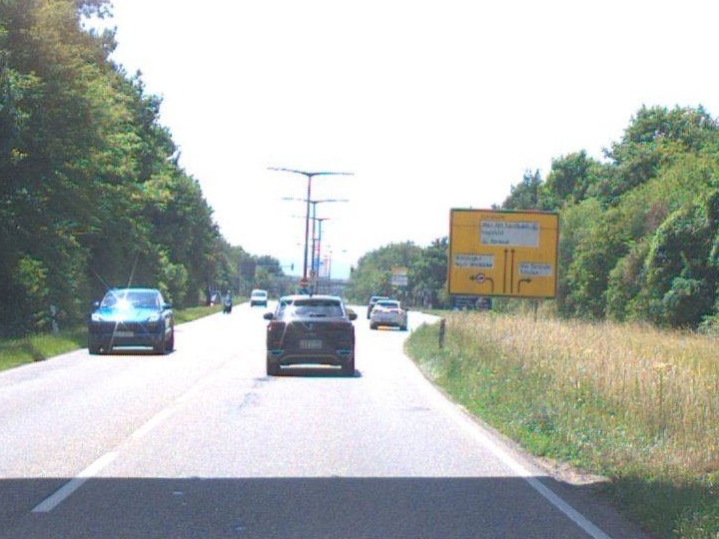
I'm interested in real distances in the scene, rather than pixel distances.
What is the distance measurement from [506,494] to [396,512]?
1.38 metres

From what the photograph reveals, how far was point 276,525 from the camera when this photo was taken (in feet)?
35.1

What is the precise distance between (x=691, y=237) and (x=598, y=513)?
67.2 m

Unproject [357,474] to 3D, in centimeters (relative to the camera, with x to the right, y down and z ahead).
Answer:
(-2, 170, 1400)

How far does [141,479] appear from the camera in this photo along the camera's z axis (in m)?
13.3

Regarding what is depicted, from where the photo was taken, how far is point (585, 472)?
14885 mm

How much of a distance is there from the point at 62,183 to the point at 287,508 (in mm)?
44621

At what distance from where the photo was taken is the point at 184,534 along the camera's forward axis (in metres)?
10.2

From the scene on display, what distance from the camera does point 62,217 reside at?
61114 millimetres

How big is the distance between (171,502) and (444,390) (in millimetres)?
15719

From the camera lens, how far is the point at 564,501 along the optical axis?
12246 mm

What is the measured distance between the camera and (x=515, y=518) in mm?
11230

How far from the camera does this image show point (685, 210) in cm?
7802

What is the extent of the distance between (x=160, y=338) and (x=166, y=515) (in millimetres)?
31273

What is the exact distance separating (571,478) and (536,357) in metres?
14.8

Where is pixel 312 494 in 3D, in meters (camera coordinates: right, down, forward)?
(-0.36, 1.66, 12.39)

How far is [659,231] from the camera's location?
255 ft

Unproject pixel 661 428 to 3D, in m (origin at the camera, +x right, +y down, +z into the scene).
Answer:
(3.32, 1.67, 17.70)
